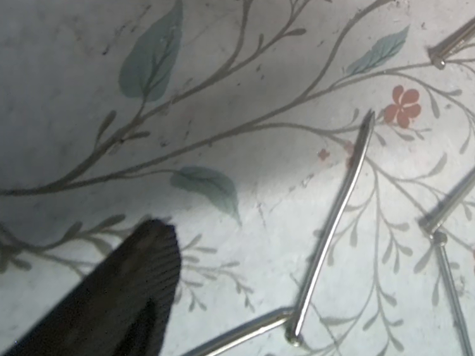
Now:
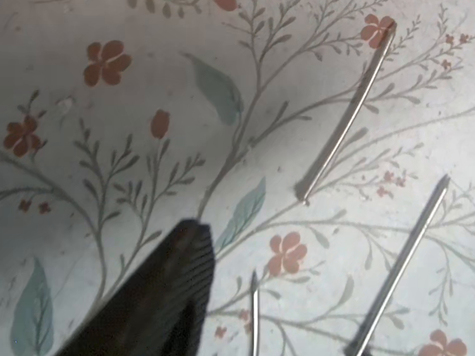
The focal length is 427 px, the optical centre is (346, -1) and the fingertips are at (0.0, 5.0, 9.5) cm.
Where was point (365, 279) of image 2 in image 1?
[457, 161]
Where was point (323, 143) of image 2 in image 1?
[464, 21]
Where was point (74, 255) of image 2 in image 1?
[217, 12]
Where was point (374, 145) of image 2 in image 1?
out of view
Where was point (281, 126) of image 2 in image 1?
out of view
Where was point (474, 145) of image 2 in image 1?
out of view
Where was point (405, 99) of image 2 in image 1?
out of view
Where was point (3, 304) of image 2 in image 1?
[128, 28]
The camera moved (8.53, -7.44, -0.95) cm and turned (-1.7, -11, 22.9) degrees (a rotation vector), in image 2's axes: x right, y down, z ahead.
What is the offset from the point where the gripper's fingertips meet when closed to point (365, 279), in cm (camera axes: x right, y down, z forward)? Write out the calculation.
Match in image 1: (457, 161)
Lens distortion: small
Corrected for the turn = (457, 161) rotated by (1.7, 11, -22.9) degrees = (605, 83)
Parallax in x = 605 - 365 = 240 px
Pixels from centre = 605 - 346 = 259 px
Depth = (focal length × move right - pixels from centre × move ahead) / parallax = (427 × 8.53 - 259 × (-0.95)) / 240 = (3642.31 - (-246.05)) / 240 = 3888.36 / 240 = 16.2 cm
Right of the camera ≈ 0.7 cm
Down from the camera ≈ 10.0 cm
From the fingertips = (right, down, depth) - fingertips = (0.7, 10.0, 16.2) - (0.0, 5.0, 9.5) = (0.7, 5.0, 6.7) cm
Between the fingers? no
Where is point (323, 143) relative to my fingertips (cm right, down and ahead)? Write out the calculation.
Match in image 1: (464, 21)
Lens distortion: small
Corrected for the turn = (464, 21) rotated by (1.7, 11, -22.9) degrees = (553, -59)
Parallax in x = 553 - 323 = 230 px
Pixels from centre = 553 - 346 = 207 px
Depth = (focal length × move right - pixels from centre × move ahead) / parallax = (427 × 8.53 - 207 × (-0.95)) / 230 = (3642.31 - (-196.65)) / 230 = 3838.96 / 230 = 16.7 cm
Right of the camera ≈ -0.9 cm
Down from the camera ≈ 5.3 cm
From the fingertips = (right, down, depth) - fingertips = (-0.9, 5.3, 16.7) - (0.0, 5.0, 9.5) = (-0.9, 0.3, 7.2) cm
Between the fingers? no
